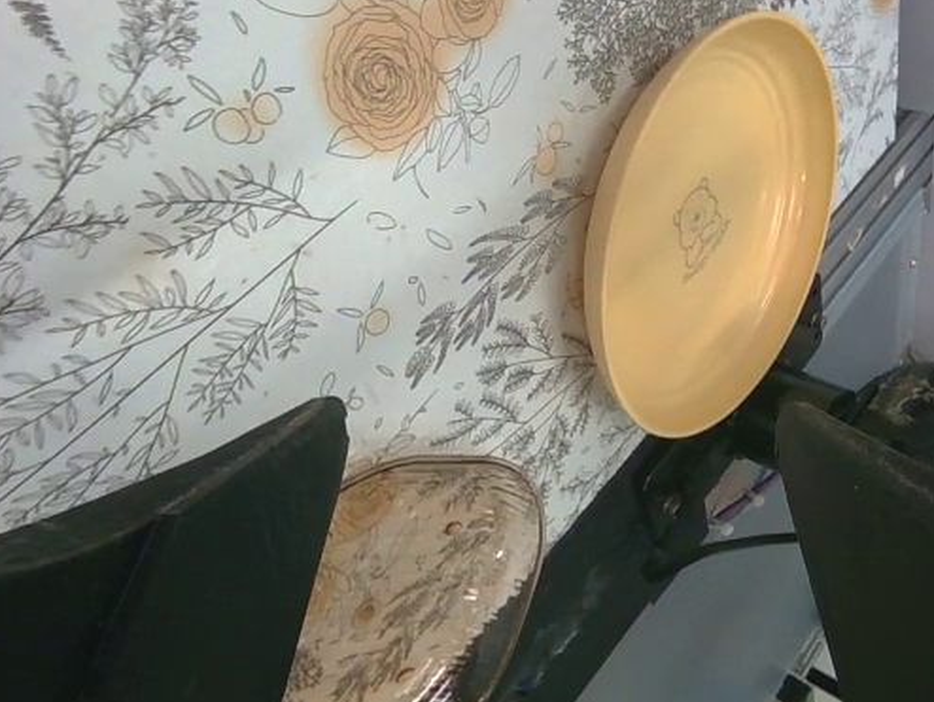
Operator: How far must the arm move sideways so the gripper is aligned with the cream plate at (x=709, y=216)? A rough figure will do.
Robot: Best guess: 7 cm to the right.
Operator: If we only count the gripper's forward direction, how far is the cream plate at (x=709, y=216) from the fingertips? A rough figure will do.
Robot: Around 20 cm to go.
